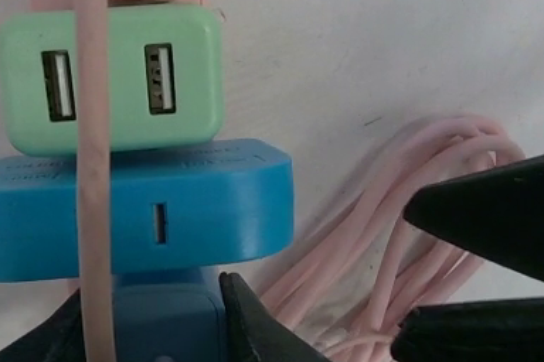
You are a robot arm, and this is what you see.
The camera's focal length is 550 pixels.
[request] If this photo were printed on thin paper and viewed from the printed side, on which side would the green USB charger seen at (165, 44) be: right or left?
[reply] left
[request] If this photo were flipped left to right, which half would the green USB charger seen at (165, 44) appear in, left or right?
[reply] right
